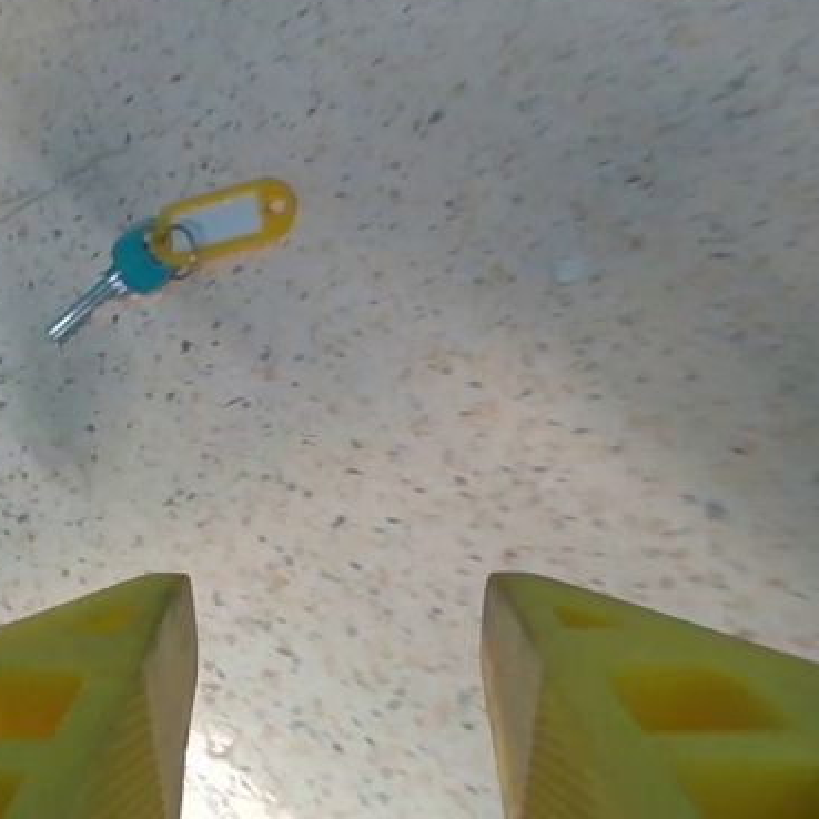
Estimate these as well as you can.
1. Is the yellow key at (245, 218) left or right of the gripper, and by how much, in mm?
Left: 28 millimetres
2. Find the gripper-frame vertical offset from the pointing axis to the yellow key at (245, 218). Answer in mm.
Down: 28 millimetres
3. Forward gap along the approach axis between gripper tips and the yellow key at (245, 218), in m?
0.191 metres
